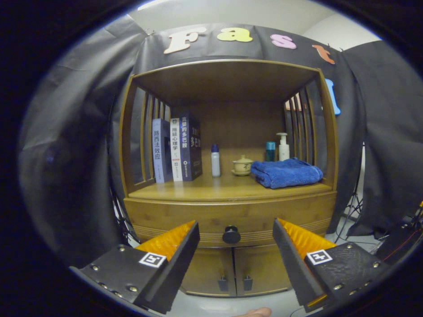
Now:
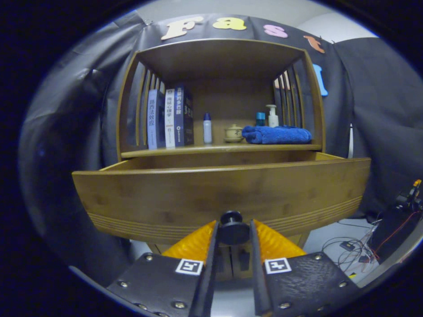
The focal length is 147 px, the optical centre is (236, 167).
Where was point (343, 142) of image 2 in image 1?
[355, 162]
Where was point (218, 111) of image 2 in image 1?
[227, 138]
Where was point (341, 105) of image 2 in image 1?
[354, 123]
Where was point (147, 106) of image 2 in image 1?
[151, 137]
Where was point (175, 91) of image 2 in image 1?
[180, 121]
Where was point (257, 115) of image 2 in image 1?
[268, 145]
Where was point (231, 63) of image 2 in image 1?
[238, 87]
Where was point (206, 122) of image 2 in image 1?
[214, 154]
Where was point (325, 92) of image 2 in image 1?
[338, 110]
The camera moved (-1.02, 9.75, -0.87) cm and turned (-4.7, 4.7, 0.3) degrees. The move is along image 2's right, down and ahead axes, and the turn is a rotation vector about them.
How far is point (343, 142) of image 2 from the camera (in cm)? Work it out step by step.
Same point in image 1: (355, 162)
Lens distortion: too large to triangulate
Estimated depth ~ 81.1 cm
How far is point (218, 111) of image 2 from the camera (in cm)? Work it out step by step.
Same point in image 1: (227, 138)
Lens distortion: too large to triangulate
Estimated depth ~ 61.8 cm
